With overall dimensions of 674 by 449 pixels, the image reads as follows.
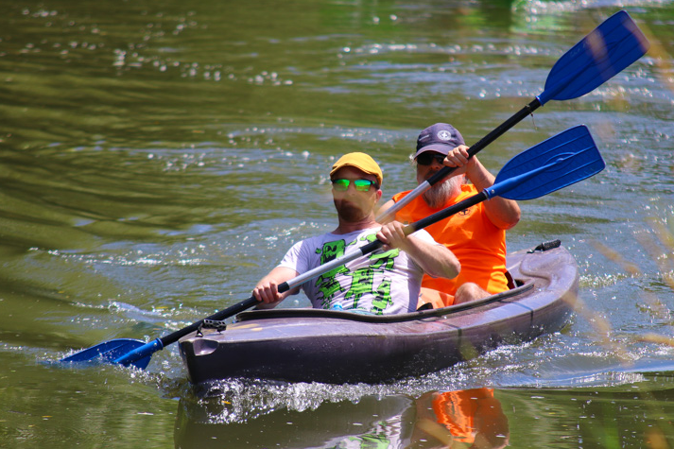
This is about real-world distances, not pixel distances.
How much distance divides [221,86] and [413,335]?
46.0 ft

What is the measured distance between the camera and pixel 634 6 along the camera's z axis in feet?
102

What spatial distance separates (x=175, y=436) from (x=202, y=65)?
54.2 feet

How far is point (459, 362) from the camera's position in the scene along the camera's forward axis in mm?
8220

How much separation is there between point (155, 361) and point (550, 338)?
2.24 metres

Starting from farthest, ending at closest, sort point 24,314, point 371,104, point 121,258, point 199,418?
point 371,104 → point 121,258 → point 24,314 → point 199,418

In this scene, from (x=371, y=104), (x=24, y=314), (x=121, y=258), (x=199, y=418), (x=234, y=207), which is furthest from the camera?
(x=371, y=104)

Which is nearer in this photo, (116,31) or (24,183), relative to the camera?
(24,183)

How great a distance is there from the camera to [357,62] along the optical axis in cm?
2357

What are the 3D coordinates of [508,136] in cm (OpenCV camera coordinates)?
(184, -95, 1786)

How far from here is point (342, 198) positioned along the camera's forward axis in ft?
26.6

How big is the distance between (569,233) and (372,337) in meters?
5.97

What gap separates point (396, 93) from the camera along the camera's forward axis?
68.0 ft

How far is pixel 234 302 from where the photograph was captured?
10977 mm

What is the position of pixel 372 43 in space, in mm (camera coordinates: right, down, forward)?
(555, -2805, 25707)

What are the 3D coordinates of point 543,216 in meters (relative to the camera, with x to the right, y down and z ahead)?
(1.74, -0.06, 14.03)

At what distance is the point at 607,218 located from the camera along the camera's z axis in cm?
1371

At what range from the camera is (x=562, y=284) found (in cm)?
983

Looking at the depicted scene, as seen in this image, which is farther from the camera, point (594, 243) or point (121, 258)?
point (121, 258)

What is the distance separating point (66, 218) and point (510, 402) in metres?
6.63

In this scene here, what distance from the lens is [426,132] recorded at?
29.4 feet

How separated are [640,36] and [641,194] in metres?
6.35

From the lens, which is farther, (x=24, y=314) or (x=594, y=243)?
(x=24, y=314)
